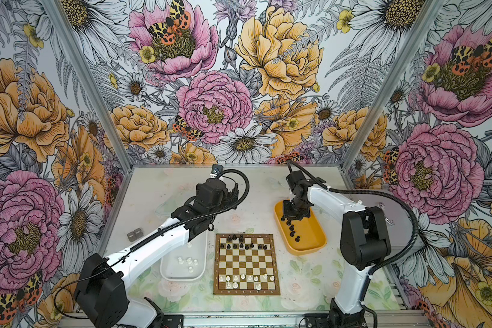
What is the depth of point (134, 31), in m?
0.807
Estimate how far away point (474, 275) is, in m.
0.631
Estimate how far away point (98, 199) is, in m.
1.014
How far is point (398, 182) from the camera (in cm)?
90.9
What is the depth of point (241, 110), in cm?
104.2
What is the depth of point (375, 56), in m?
0.875
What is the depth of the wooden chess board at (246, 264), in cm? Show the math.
True size ≈ 23.5 cm
Opposite edges: (246, 234), (246, 295)
Apparent size = 295 − 234 = 61 px
Focal length ≈ 230 px
Depth = focal length × true size / apparent size = 230 × 23.5 / 61 = 88.6 cm
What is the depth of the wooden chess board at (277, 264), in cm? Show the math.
True size ≈ 23.5 cm
Opposite edges: (273, 234), (281, 294)
Apparent size = √((281 − 273)² + (294 − 234)²) = 61 px
Depth = focal length × true size / apparent size = 230 × 23.5 / 61 = 88.6 cm
